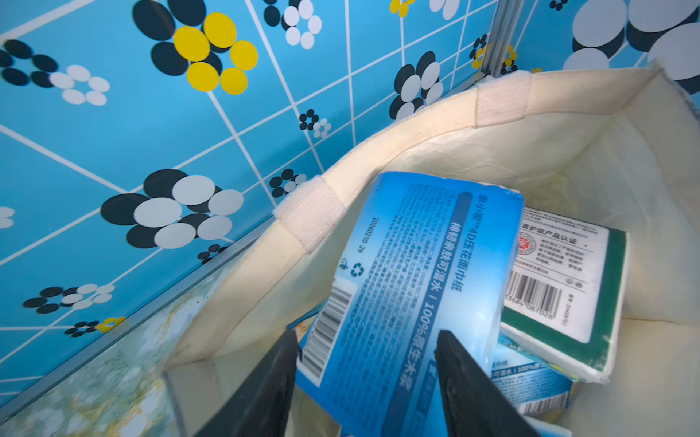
Versus the blue pack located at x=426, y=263, is the canvas bag located at x=589, y=140 further right or further left in the image?
right

Would the fingertips undershoot the canvas bag located at x=589, y=140 if the gripper advanced 0.17 m? Answer yes or no.
No.

Is advancing the gripper 0.089 m too little to take its fingertips up to the blue pack? Answer yes or no.
No.

Which direction in the image, down or up, should the blue pack be moved toward the canvas bag located at x=589, y=140?
up

